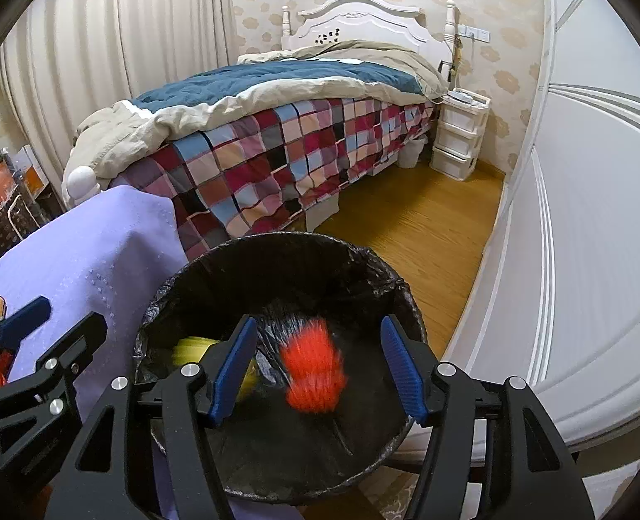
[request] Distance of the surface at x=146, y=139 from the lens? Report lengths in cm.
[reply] Approx. 33.8 cm
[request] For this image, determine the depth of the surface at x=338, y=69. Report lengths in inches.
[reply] Approx. 27.1 in
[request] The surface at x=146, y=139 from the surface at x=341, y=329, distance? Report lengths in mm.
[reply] Approx. 451 mm
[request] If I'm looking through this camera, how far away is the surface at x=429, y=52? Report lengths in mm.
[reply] Approx. 1187 mm
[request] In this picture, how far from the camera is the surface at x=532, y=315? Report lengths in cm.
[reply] Approx. 23.4 cm
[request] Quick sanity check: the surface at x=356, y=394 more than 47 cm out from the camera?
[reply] No
